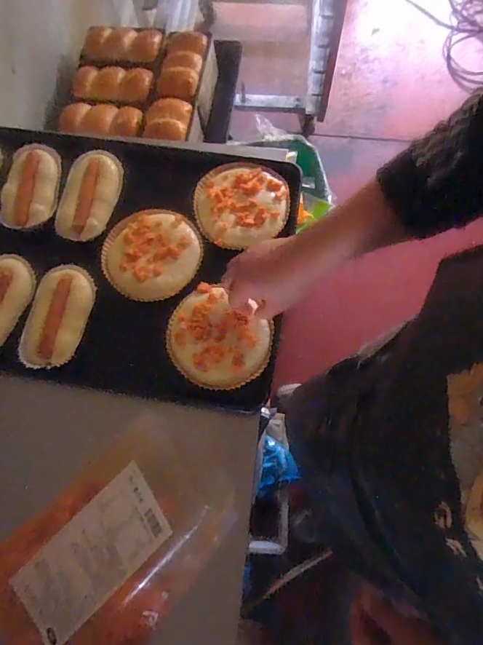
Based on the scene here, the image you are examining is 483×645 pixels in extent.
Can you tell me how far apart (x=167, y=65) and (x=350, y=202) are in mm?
801

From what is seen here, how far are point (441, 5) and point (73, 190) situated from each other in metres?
2.29

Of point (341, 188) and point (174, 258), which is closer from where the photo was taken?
point (174, 258)

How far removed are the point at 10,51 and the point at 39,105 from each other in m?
0.11

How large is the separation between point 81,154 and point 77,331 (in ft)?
0.99

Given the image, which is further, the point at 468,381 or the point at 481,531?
the point at 468,381

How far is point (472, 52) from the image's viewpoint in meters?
1.90

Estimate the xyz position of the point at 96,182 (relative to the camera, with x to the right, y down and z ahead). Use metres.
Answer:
(-0.233, -0.225, 0.654)

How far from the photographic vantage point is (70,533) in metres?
0.48

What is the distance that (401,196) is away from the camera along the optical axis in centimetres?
41.5

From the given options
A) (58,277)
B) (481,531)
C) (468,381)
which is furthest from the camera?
(58,277)

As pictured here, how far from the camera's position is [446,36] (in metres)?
1.95

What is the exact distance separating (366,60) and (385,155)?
1.726 feet

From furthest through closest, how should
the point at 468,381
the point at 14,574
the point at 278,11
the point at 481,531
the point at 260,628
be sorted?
the point at 278,11
the point at 260,628
the point at 14,574
the point at 468,381
the point at 481,531

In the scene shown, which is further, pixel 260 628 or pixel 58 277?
pixel 260 628

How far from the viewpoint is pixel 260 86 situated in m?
2.03

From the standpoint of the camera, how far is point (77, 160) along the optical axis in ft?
2.19

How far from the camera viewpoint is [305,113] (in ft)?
5.58

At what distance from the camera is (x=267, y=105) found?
68.10 inches

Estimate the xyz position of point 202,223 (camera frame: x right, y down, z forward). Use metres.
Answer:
(-0.061, -0.155, 0.634)

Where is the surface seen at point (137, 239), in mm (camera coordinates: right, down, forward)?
(-159, -128, 626)

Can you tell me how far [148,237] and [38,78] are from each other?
65.2 centimetres

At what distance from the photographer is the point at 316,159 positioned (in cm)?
124.2
